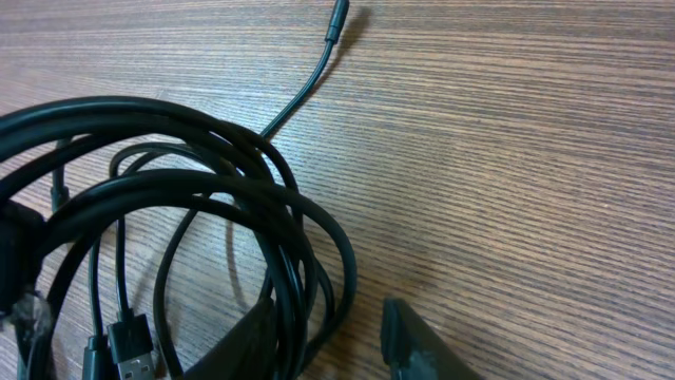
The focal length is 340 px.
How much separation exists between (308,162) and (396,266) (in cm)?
6.1

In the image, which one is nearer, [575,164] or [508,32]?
[575,164]

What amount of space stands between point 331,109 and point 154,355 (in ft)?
0.441

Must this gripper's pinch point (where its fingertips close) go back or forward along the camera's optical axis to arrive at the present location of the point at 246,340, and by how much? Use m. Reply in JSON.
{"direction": "back", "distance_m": 0.027}

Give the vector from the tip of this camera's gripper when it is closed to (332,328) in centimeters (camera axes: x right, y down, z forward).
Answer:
(0.0, 1.6, 3.0)

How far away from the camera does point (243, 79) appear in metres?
0.187

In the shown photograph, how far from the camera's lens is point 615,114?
122 mm

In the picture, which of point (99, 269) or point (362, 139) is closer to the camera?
point (362, 139)

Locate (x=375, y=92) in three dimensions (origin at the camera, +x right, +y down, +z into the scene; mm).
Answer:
(19, -44, 157)

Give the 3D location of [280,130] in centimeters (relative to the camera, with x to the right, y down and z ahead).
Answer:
(-2.7, -2.8, 16.7)

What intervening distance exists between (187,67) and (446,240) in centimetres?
17.8

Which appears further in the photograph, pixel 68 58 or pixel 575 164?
pixel 68 58

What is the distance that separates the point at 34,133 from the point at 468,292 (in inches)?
5.00

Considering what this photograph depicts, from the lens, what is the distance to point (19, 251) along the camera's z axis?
6.6 cm

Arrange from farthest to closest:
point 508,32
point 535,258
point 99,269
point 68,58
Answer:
point 68,58 > point 99,269 > point 508,32 > point 535,258

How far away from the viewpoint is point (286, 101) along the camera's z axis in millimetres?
172

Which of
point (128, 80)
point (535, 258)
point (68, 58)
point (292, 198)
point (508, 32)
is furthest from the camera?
point (68, 58)

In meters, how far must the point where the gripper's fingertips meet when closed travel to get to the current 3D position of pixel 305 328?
0.011

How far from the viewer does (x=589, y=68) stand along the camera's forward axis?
131mm

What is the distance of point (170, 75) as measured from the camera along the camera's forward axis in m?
0.208

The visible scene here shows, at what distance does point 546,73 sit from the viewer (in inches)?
5.32

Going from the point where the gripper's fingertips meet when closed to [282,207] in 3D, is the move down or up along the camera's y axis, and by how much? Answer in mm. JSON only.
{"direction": "up", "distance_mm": 30}

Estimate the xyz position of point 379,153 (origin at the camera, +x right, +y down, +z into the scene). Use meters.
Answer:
(0.019, -0.015, 0.146)

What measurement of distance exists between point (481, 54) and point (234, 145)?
11.6 cm

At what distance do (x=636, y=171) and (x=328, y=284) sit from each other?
0.114 metres

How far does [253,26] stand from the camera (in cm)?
19.9

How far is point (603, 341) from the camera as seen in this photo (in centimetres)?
10.2
